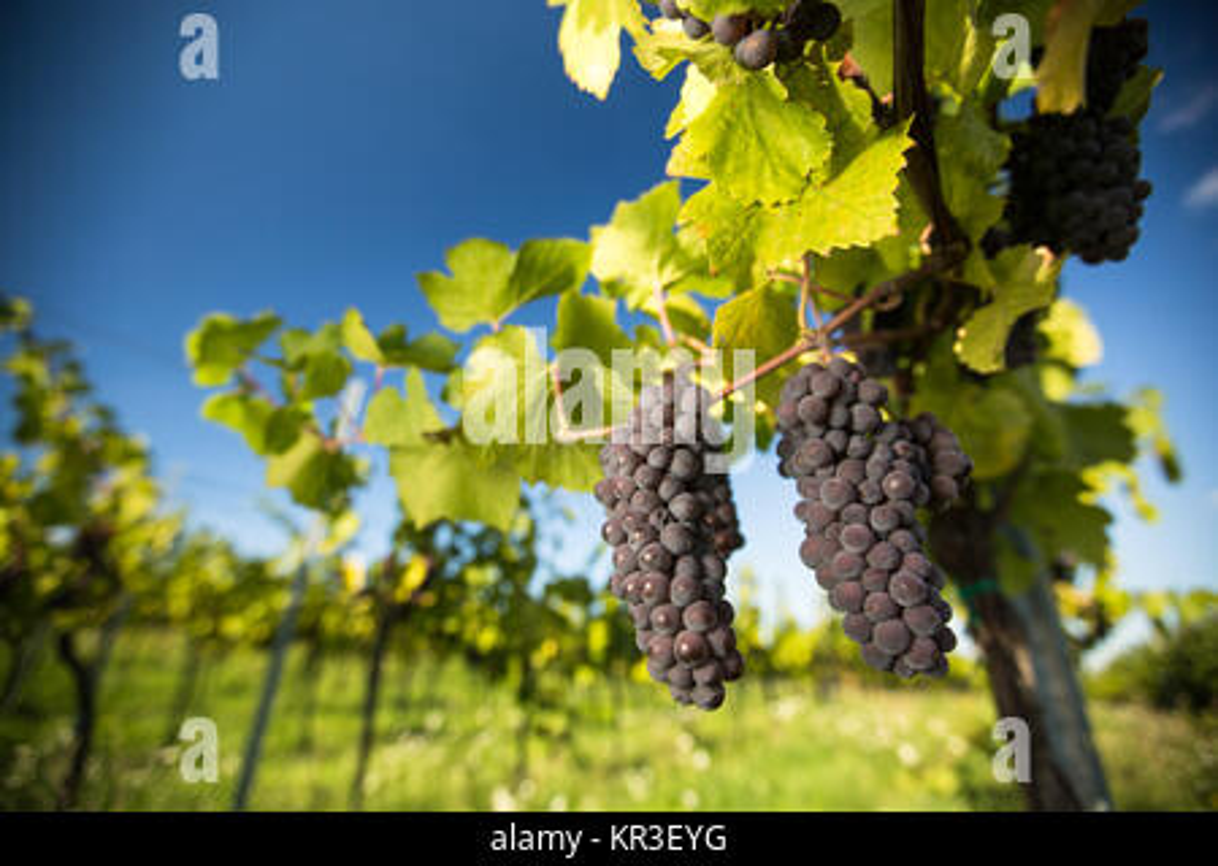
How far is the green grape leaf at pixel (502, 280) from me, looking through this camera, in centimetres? 38.2 cm, roughly.
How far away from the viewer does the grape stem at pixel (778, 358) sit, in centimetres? 28.5 cm or so.
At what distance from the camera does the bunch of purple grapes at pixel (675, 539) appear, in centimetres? About 25.6 cm from the camera.
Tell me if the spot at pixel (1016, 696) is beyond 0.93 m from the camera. No
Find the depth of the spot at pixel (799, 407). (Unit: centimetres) Roughly 25.3 cm from the viewpoint.
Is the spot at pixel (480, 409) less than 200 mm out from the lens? No
